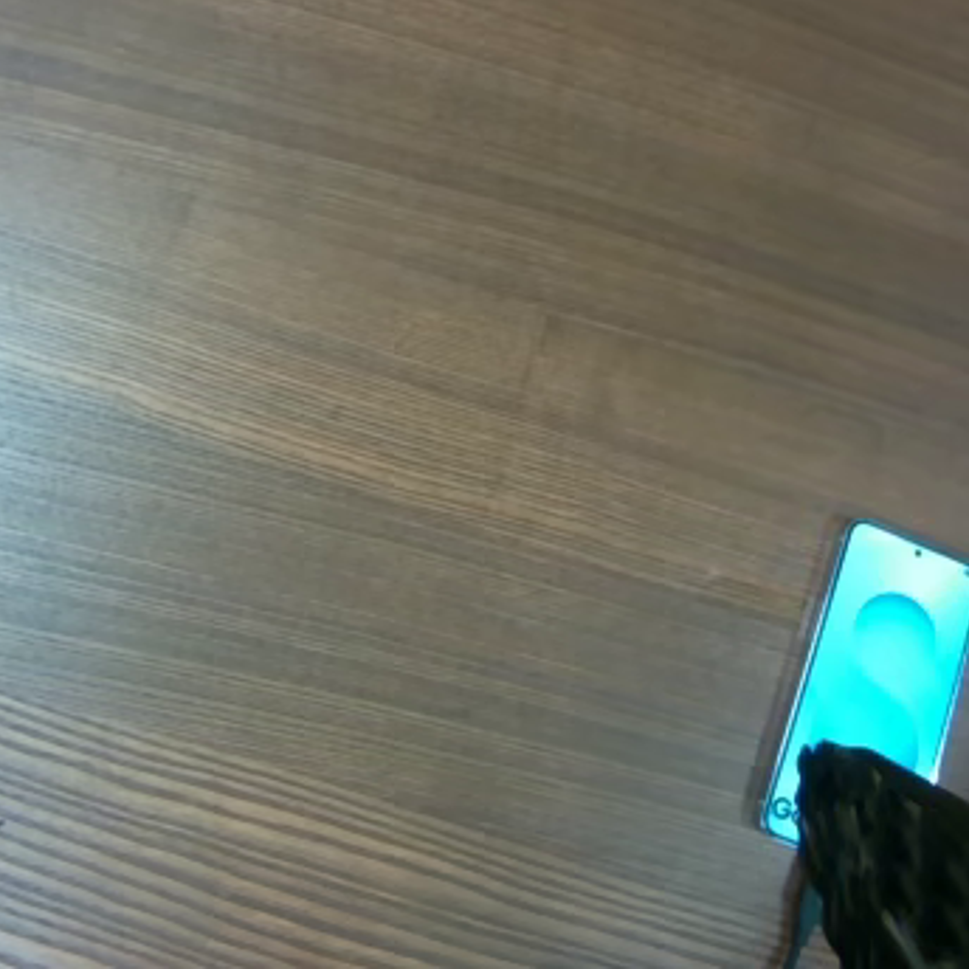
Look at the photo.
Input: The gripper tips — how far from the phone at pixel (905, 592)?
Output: 39.3 cm
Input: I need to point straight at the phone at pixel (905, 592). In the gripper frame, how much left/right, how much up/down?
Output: 23.1 cm right; 16.1 cm down
